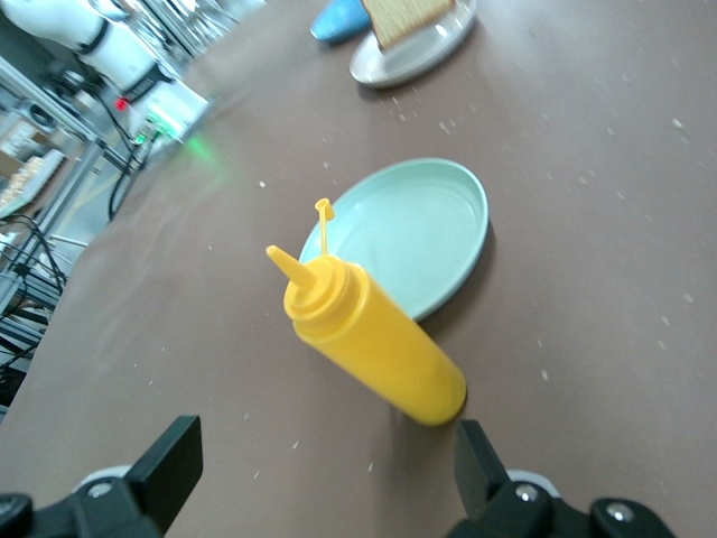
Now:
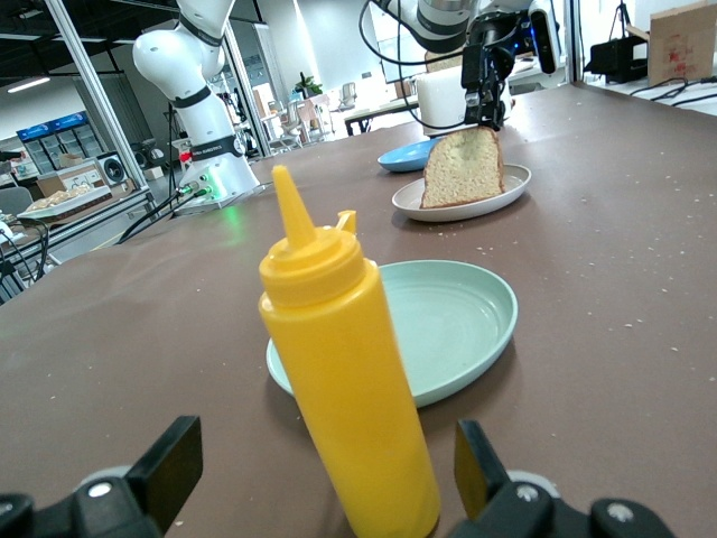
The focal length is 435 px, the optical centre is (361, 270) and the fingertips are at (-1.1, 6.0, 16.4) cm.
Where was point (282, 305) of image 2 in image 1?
[314, 332]
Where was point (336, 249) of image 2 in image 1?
[335, 282]
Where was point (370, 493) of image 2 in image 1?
[414, 399]
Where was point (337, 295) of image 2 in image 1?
[350, 312]
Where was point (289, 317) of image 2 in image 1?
[323, 339]
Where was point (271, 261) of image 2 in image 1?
[294, 307]
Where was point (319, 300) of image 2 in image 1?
[340, 321]
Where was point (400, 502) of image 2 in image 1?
[437, 398]
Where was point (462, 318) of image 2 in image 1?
[443, 214]
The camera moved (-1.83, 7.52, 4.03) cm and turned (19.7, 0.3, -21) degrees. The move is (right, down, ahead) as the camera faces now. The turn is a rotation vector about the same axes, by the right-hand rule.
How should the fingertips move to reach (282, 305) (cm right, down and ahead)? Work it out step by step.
In image 1: (314, 332)
Lens distortion: small
With the camera's turn undone = (314, 332) rotated by (-19.7, -0.3, 21) degrees = (256, 471)
Disparity in y = 471 − 305 = 166 px
Pixels from centre = 471 − 270 = 201 px
Depth = (focal length × move down − pixels from centre × move ahead) ÷ disparity = (435 × 7.52 − 201 × 4.03) ÷ 166 = (3271.2 − 810.03) ÷ 166 = 2461.17 ÷ 166 = 14.8 cm
Right of the camera = (x − centre x) × depth ÷ focal length = (282 − 361) × 14.8 ÷ 435 = -2.7 cm
Down from the camera = (y − centre y) × depth ÷ focal length = (305 − 270) × 14.8 ÷ 435 = 1.2 cm
Offset = (right, down, depth) − fingertips = (-2.7, 1.2, 14.8) − (-1.1, 6.0, 16.4) = (-1.6, -4.8, -1.6) cm
Between the fingers? no
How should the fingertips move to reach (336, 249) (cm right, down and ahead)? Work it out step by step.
In image 1: (335, 282)
Lens distortion: small
With the camera's turn undone = (335, 282) rotated by (-19.7, -0.3, 21) degrees = (300, 424)
Disparity in y = 424 − 249 = 175 px
Pixels from centre = 424 − 270 = 154 px
Depth = (focal length × move down − pixels from centre × move ahead) ÷ disparity = (435 × 7.52 − 154 × 4.03) ÷ 175 = (3271.2 − 620.62) ÷ 175 = 2650.58 ÷ 175 = 15.1 cm
Right of the camera = (x − centre x) × depth ÷ focal length = (336 − 361) × 15.1 ÷ 435 = -0.9 cm
Down from the camera = (y − centre y) × depth ÷ focal length = (249 − 270) × 15.1 ÷ 435 = -0.7 cm
Offset = (right, down, depth) − fingertips = (-0.9, -0.7, 15.1) − (-1.1, 6.0, 16.4) = (0.2, -6.7, -1.3) cm
Between the fingers? no
